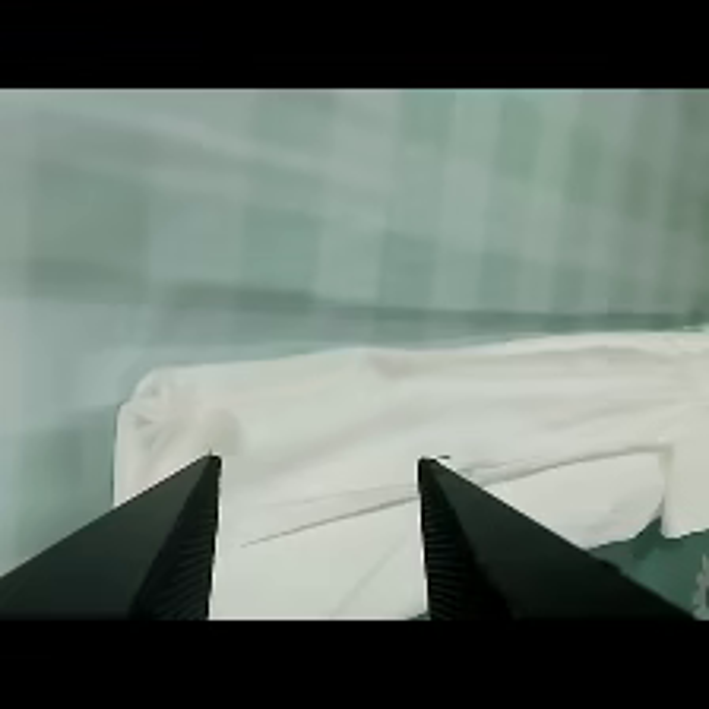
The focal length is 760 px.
<question>Guess how far the point at (457, 115) is from the lens. Give it in cm. No need to be exact.</question>
<answer>35</answer>
<question>Can you tell me which is farther away, the point at (204, 188) or the point at (305, 593)?</question>
<answer>point at (305, 593)</answer>
<question>Farther one, the point at (381, 270) or the point at (688, 365)?</question>
<answer>point at (688, 365)</answer>
<question>What's the depth to the point at (318, 533)? Give it in cm. No need to be exact.</question>
<answer>32</answer>
<question>Find the distance between the point at (409, 226) and the camera. Give it in cm. No need to be exact.</question>
<answer>34</answer>
<question>need distance the point at (381, 270) to the point at (688, 365)
Give it in cm. No need to be exact.</question>
<answer>34</answer>
